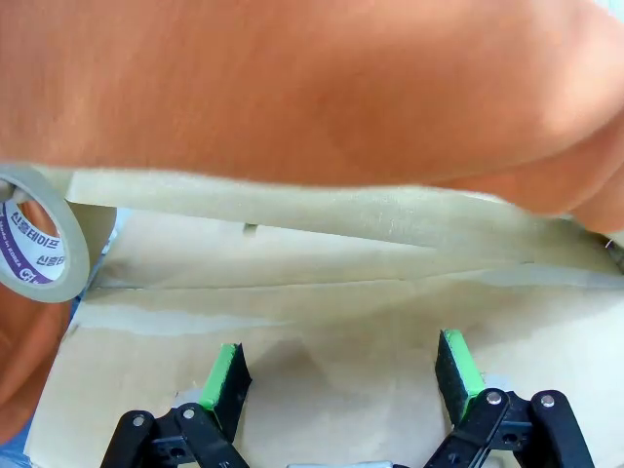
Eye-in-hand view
Tell me the distance between the camera and pixel 509,404. [cm] A rough figure will do.
Answer:
~11 cm
does pixel 602,384 sit further than 10 cm away from the lens
(yes/no)
Answer:
yes
Say how much deeper pixel 471,389 sits than pixel 465,449. [cm] A rough figure will do.
Answer:
~3 cm
Report the depth value at pixel 219,413. [cm] A rough figure will do.
Answer:
~14 cm
How far apart, point to point, are pixel 509,404 and pixel 602,384 (cm)? A rough figure will do.
Answer:
~19 cm
